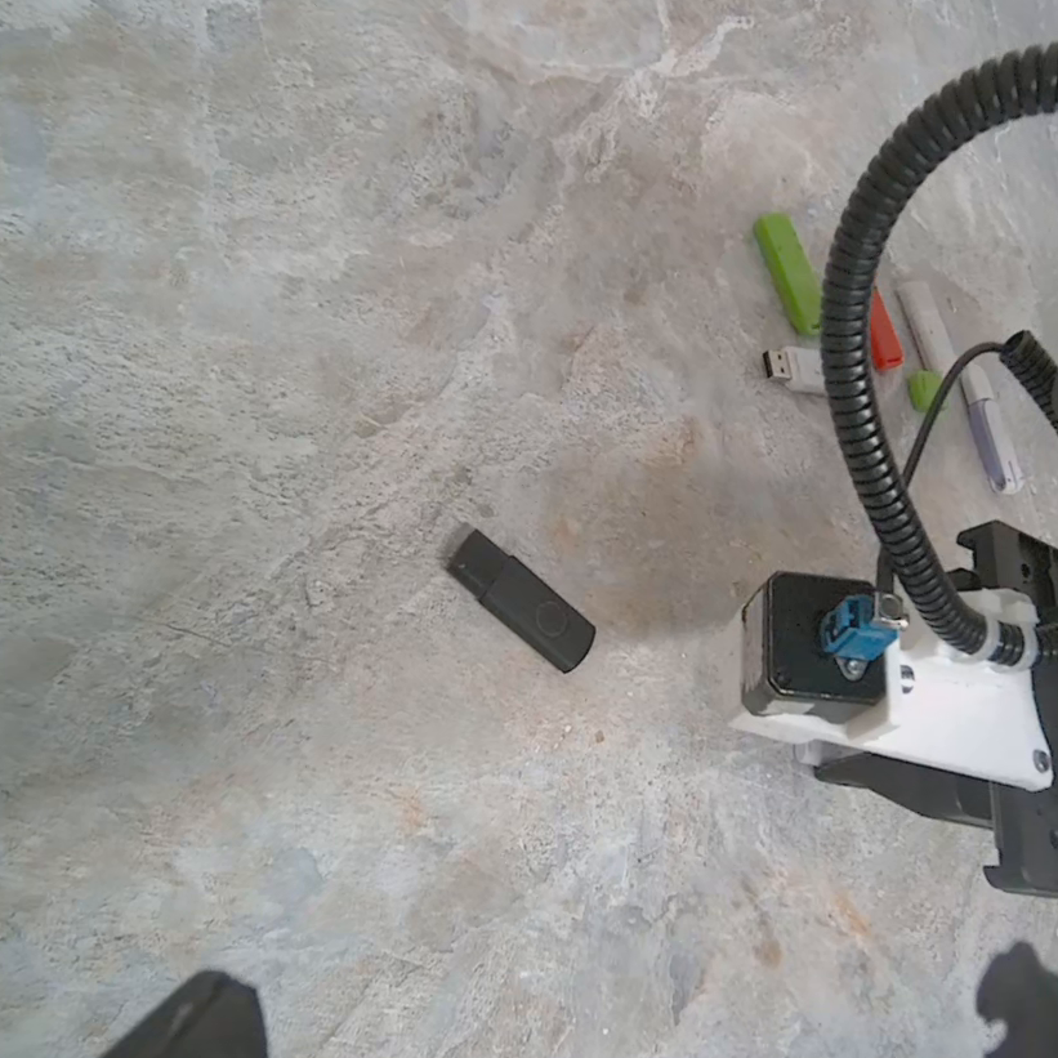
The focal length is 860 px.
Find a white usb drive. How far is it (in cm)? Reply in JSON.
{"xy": [789, 370], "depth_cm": 37.7}
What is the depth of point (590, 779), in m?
0.278
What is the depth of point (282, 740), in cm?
23.3
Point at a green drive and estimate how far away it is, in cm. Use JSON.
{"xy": [782, 273], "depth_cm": 39.2}
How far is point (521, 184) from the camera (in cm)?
33.0
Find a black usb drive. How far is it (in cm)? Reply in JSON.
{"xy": [521, 598], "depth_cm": 27.6}
